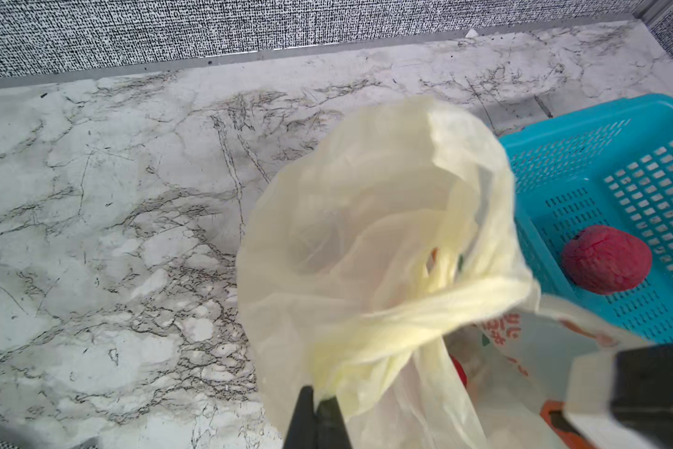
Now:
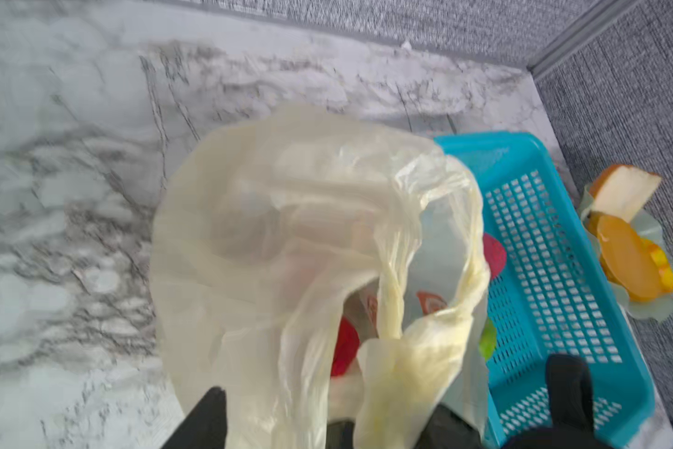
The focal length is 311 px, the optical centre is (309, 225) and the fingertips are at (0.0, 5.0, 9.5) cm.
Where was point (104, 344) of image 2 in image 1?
[205, 391]
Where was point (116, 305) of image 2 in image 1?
[212, 352]
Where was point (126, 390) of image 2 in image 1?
[228, 436]
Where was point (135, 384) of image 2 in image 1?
[236, 431]
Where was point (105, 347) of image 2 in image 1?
[207, 394]
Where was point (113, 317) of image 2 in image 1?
[211, 364]
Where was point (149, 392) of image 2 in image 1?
[249, 438]
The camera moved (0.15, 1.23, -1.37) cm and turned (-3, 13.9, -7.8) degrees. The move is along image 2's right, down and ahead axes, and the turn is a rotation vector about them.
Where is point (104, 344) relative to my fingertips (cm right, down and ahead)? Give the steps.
Match in image 1: (205, 391)
Lens distortion: small, but non-square pixels can throw off triangulation
Depth by eye ≈ 27.9 cm
Right of the camera ≈ -18.5 cm
Down from the camera ≈ 10.0 cm
Offset = (right, down, depth) − fingertips = (-18.5, 10.0, 27.9) − (0.0, 5.0, 9.5) = (-18.5, 5.0, 18.4) cm
Between the fingers? no
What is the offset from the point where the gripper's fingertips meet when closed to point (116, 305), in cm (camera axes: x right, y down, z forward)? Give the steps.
Match in image 1: (212, 352)
Lens distortion: small, but non-square pixels can throw off triangulation
Depth by eye ≈ 29.1 cm
Right of the camera ≈ -18.2 cm
Down from the camera ≈ 7.1 cm
Offset = (right, down, depth) − fingertips = (-18.2, 7.1, 29.1) − (0.0, 5.0, 9.5) = (-18.2, 2.1, 19.6) cm
Between the fingers? no
